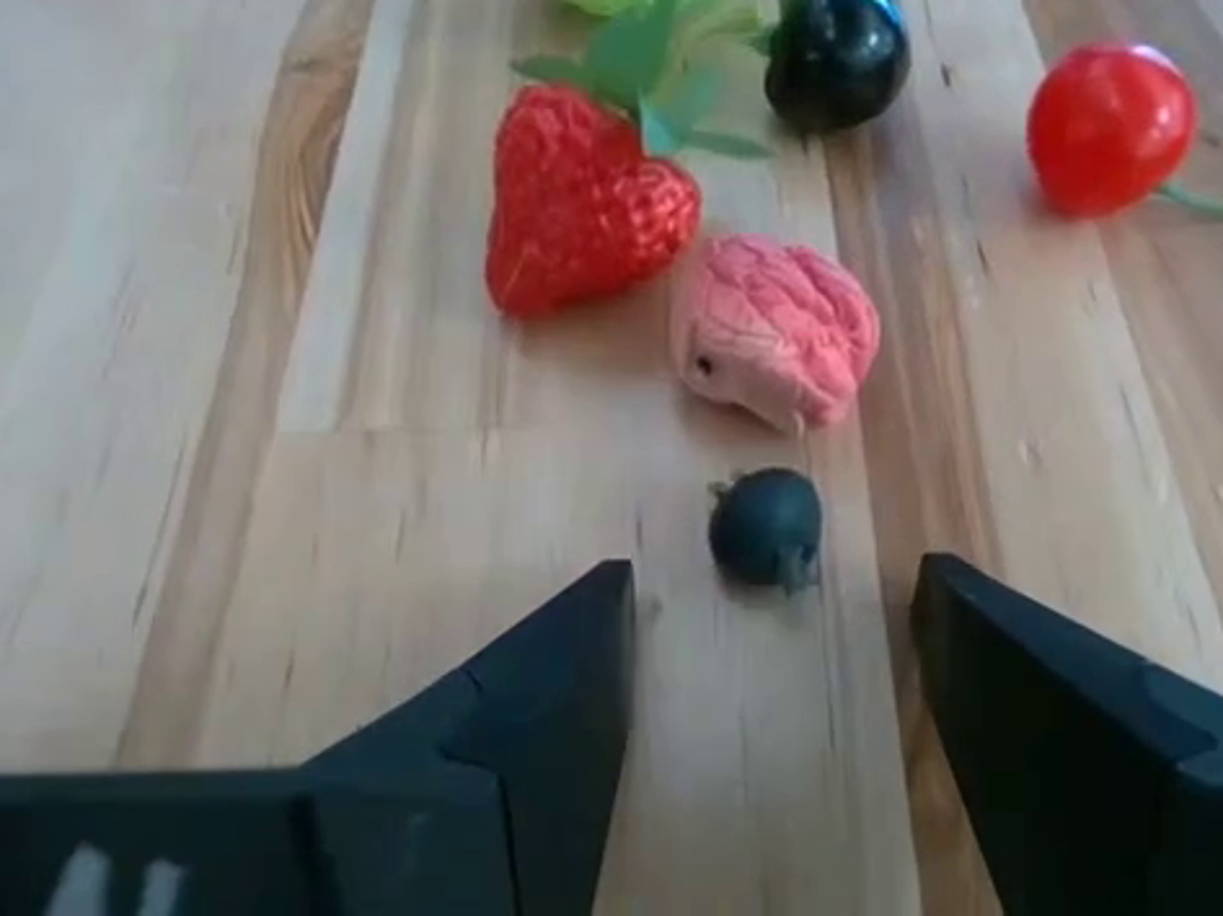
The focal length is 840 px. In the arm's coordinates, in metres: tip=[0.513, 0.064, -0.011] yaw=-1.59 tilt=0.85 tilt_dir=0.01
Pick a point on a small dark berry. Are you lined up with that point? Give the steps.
Small dark berry: pixel (766, 526)
Where the gripper would land, going straight down: (789, 593)
Offset right in the picture: about -0.003 m
Offset up in the picture: about 0.006 m
Picture right, in the arm's axes = (cos(yaw), sin(yaw)) = (cos(-1.59), sin(-1.59)) = (-0.019, -1.000)
Picture up, in the arm's axes = (-sin(yaw), cos(yaw)) = (1.000, -0.019)
Move = offset right * picture right + offset up * picture up = -0.003 * (-0.019, -1.000) + 0.006 * (1.000, -0.019) = (0.006, 0.003) m
Goal = tip + move = (0.513, 0.064) + (0.006, 0.003) = (0.519, 0.067) m
Distance to move = sqrt(0.006^2 + 0.003^2) = 0.007 m
Lined up (within 0.02 m)? 0.007 < 0.02, so yes
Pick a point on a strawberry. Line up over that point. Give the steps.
Strawberry: pixel (583, 197)
Where the gripper would land, going straight down: (789, 593)
Offset right in the picture: about -0.027 m
Offset up in the picture: about 0.048 m
Picture right, in the arm's axes = (cos(yaw), sin(yaw)) = (cos(-1.59), sin(-1.59)) = (-0.019, -1.000)
Picture up, in the arm's axes = (-sin(yaw), cos(yaw)) = (1.000, -0.019)
Move = offset right * picture right + offset up * picture up = -0.027 * (-0.019, -1.000) + 0.048 * (1.000, -0.019) = (0.049, 0.026) m
Goal = tip + move = (0.513, 0.064) + (0.049, 0.026) = (0.562, 0.090) m
Distance to move = sqrt(0.049^2 + 0.026^2) = 0.055 m
Lined up already (within 0.02 m)? 0.055 >= 0.02, so no
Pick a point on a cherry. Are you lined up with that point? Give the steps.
Cherry: pixel (1110, 122)
Where the gripper would land, going straight down: (789, 593)
Offset right in the picture: about 0.050 m
Offset up in the picture: about 0.068 m
Picture right, in the arm's axes = (cos(yaw), sin(yaw)) = (cos(-1.59), sin(-1.59)) = (-0.019, -1.000)
Picture up, in the arm's axes = (-sin(yaw), cos(yaw)) = (1.000, -0.019)
Move = offset right * picture right + offset up * picture up = 0.050 * (-0.019, -1.000) + 0.068 * (1.000, -0.019) = (0.067, -0.051) m
Goal = tip + move = (0.513, 0.064) + (0.067, -0.051) = (0.580, 0.013) m
Distance to move = sqrt(0.067^2 + (-0.051)^2) = 0.084 m
Lined up (within 0.02 m)? 0.084 >= 0.02, so no
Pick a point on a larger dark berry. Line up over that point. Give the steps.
Larger dark berry: pixel (836, 47)
Where the gripper would land, going straight down: (789, 593)
Offset right in the picture: about 0.010 m
Offset up in the picture: about 0.087 m
Picture right, in the arm's axes = (cos(yaw), sin(yaw)) = (cos(-1.59), sin(-1.59)) = (-0.019, -1.000)
Picture up, in the arm's axes = (-sin(yaw), cos(yaw)) = (1.000, -0.019)
Move = offset right * picture right + offset up * picture up = 0.010 * (-0.019, -1.000) + 0.087 * (1.000, -0.019) = (0.087, -0.012) m
Goal = tip + move = (0.513, 0.064) + (0.087, -0.012) = (0.600, 0.052) m
Distance to move = sqrt(0.087^2 + (-0.012)^2) = 0.088 m
Lined up already (within 0.02 m)? 0.088 >= 0.02, so no
